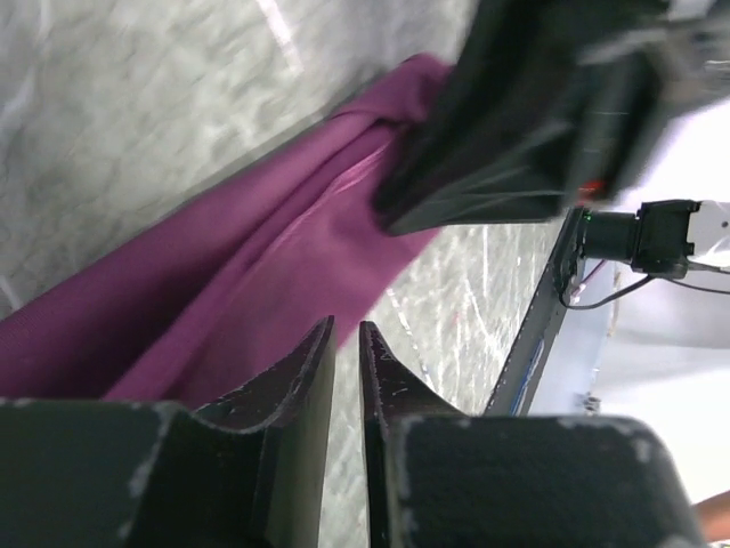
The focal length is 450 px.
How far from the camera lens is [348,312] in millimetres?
200

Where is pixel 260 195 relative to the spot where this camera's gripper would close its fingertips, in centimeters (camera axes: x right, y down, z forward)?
(-3.0, -4.6, 0.6)

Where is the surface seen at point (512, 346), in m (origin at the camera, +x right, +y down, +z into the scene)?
(0.151, 0.070, 0.449)

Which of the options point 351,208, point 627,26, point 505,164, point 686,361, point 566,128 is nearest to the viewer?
point 627,26

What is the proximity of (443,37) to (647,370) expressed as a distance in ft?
4.36

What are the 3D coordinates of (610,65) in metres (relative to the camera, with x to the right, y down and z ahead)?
(0.062, -0.053, 0.112)

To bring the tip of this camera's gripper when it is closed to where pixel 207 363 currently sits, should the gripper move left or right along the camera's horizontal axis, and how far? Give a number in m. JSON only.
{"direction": "left", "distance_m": 0.046}

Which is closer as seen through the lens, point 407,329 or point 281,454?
point 281,454

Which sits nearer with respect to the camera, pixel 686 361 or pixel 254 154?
pixel 254 154

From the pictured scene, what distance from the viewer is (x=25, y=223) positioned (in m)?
0.11

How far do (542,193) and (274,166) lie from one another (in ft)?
0.35

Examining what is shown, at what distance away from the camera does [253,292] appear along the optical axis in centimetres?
16.0

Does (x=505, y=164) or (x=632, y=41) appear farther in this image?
(x=505, y=164)

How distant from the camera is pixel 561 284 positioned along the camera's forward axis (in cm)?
54.5

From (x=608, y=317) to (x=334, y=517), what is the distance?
0.96 metres

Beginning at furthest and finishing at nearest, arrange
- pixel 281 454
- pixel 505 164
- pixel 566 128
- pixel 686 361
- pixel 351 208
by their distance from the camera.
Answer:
1. pixel 686 361
2. pixel 351 208
3. pixel 505 164
4. pixel 566 128
5. pixel 281 454

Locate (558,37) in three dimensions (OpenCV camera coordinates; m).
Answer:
(0.050, -0.062, 0.114)

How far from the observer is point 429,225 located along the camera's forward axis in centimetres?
20.5

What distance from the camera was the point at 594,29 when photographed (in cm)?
10.8

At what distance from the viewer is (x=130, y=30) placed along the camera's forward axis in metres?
0.12

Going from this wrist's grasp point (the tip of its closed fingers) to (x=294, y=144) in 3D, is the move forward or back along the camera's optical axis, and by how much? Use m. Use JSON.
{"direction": "forward", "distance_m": 0.022}

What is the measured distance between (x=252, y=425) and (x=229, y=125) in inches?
4.59

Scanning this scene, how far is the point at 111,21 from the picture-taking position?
0.388 ft

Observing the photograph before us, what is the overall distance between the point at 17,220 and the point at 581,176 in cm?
17.4

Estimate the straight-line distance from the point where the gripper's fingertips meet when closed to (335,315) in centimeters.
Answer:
4.6

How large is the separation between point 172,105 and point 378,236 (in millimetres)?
104

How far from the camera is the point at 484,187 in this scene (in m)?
0.18
